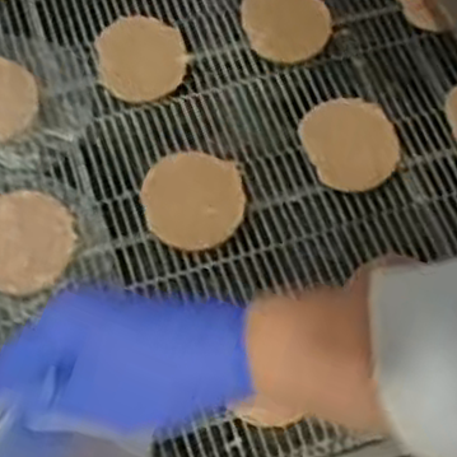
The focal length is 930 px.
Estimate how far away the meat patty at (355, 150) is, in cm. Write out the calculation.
Endpoints: (301, 144), (400, 145)
Actual size ~ 6.9 cm
Size in pixels = sqrt((400 - 301)**2 + (145 - 144)**2) = 99 px
Distance = focal length * actual size / size in pixels = 930 * 6.9 / 99 = 64.8 cm
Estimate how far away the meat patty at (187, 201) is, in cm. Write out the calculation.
Endpoints: (140, 201), (247, 201)
Actual size ~ 7.2 cm
Size in pixels = 247 - 140 = 107 px
Distance = focal length * actual size / size in pixels = 930 * 7.2 / 107 = 62.6 cm
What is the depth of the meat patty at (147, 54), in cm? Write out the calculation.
Endpoints: (95, 60), (189, 60)
Actual size ~ 6.8 cm
Size in pixels = 189 - 95 = 94 px
Distance = focal length * actual size / size in pixels = 930 * 6.8 / 94 = 67.3 cm
